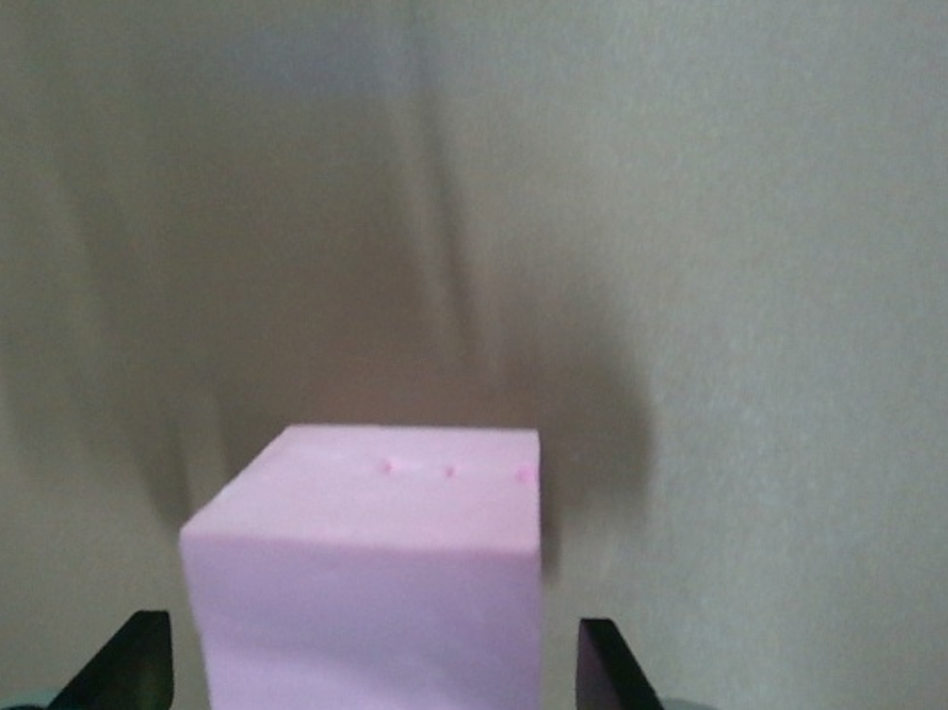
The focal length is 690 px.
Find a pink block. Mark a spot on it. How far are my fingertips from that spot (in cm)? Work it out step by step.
Where the fingertips would meet: pixel (376, 652), depth ~ 16.4 cm
Pink block: pixel (364, 567), depth ~ 11.0 cm
Forward = object depth - fingertip depth = 11.0 - 16.4 = -5.4 cm
Right of the fingertips ~ 0.2 cm
Down from the fingertips ~ -3.4 cm
Total distance = sqrt(forward**2 + right**2 + down**2) = sqrt((-5.4)**2 + 0.2**2 + (-3.4)**2) = 6.4 cm
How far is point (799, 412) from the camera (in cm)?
15.0
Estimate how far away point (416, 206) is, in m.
0.152
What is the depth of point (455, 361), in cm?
16.0
